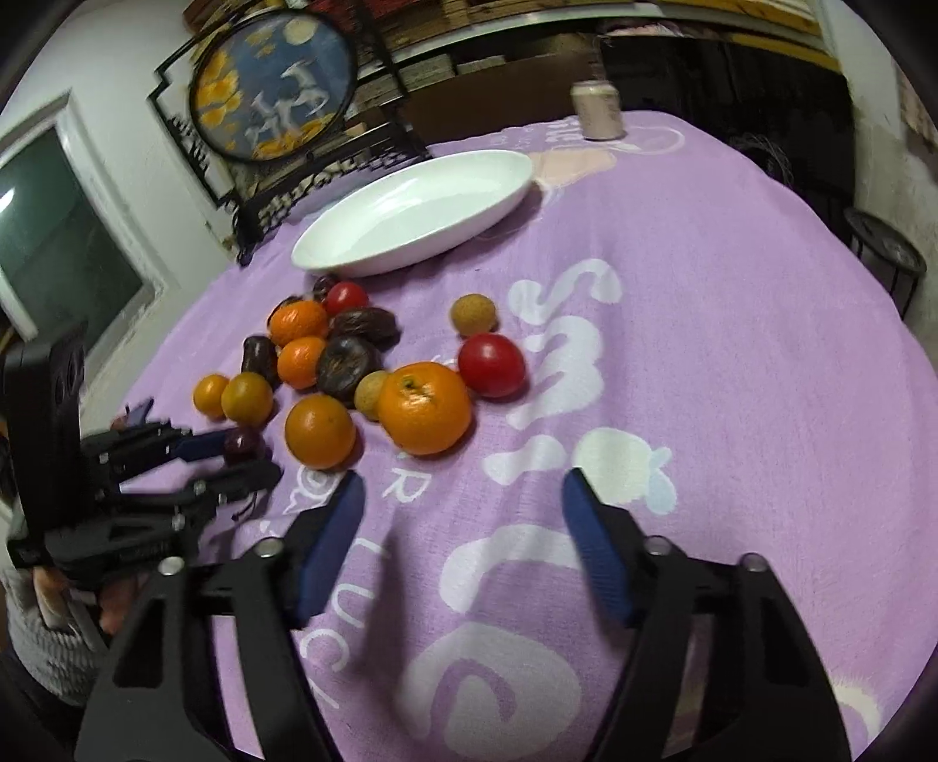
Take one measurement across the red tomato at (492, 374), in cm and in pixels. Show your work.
True size ≈ 2.9 cm
Edges: (485, 333), (497, 397)
Size in the image = √((497 - 485)² + (397 - 333)²) = 65 px
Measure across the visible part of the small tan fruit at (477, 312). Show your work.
True size ≈ 2.5 cm
Edges: (451, 320), (495, 308)
Size in the image = √((495 - 451)² + (320 - 308)²) = 46 px
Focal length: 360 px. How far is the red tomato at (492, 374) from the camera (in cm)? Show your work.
Distance from the camera = focal length × true size / size in the image = 360 × 2.9 / 65 = 16.1 cm
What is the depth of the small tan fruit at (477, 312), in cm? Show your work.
Distance from the camera = focal length × true size / size in the image = 360 × 2.5 / 46 = 19.6 cm
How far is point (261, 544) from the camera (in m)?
0.071
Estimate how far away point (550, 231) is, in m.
0.252
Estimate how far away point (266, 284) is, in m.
0.392
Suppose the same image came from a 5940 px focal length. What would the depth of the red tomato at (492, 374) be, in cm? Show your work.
Distance from the camera = focal length × true size / size in the image = 5940 × 2.9 / 65 = 265.0 cm
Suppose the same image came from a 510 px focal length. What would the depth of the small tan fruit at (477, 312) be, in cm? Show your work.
Distance from the camera = focal length × true size / size in the image = 510 × 2.5 / 46 = 27.7 cm
